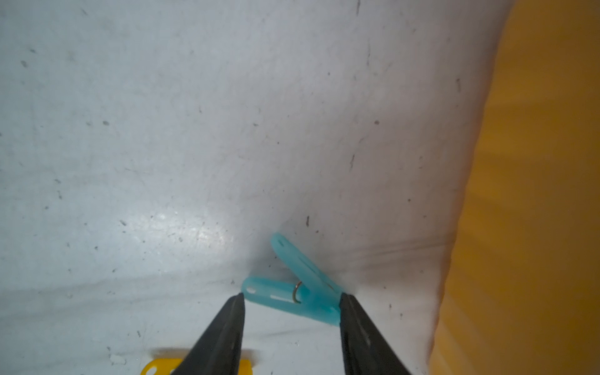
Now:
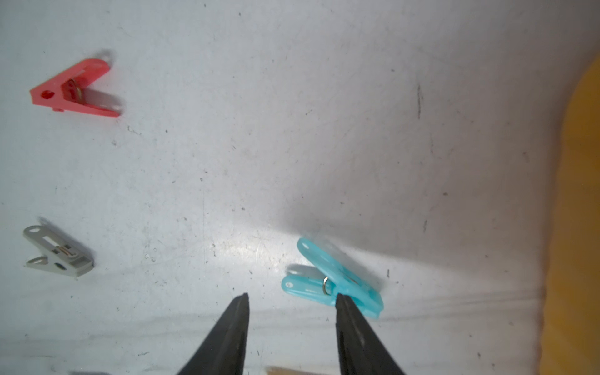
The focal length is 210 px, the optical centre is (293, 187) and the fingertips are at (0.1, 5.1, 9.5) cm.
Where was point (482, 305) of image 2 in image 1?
[398, 254]
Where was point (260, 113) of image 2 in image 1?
out of view
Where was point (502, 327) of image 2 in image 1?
[412, 276]
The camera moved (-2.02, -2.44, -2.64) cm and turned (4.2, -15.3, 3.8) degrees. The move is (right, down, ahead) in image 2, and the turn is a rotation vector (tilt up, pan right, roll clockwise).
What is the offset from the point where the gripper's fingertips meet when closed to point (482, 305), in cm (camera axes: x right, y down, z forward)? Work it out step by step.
Match in image 1: (398, 254)
Lens distortion: small, but non-square pixels can throw off triangulation
Depth by eye: about 11.1 cm
Right of the camera: about 10.1 cm
Down from the camera: about 5.8 cm
Offset = (right, down, depth) - fingertips = (10.1, 5.8, 11.1) - (0.1, 5.1, 9.5) = (10.0, 0.7, 1.6) cm
Between the fingers? no
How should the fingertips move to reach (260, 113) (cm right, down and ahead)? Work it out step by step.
Match in image 1: out of view, so can't triangulate
Depth by eye: about 11.4 cm
Right of the camera: about -1.8 cm
Down from the camera: about -3.8 cm
Offset = (right, down, depth) - fingertips = (-1.8, -3.8, 11.4) - (0.1, 5.1, 9.5) = (-1.9, -8.9, 1.9) cm
Between the fingers? no
